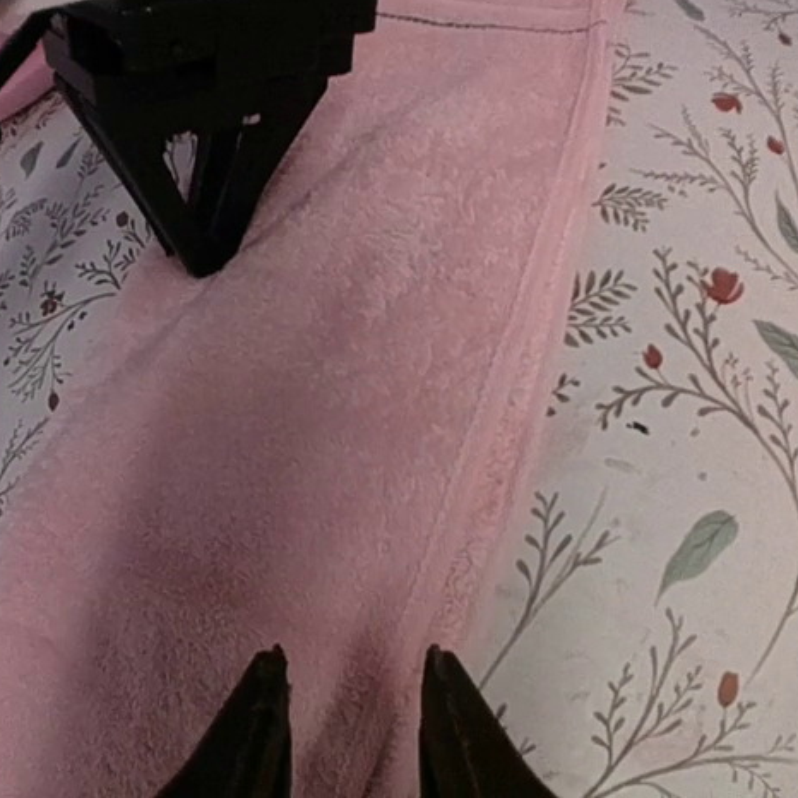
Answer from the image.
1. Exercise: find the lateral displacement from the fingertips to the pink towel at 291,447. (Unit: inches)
left: 0.7 in
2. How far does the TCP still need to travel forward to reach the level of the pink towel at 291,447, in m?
0.070 m
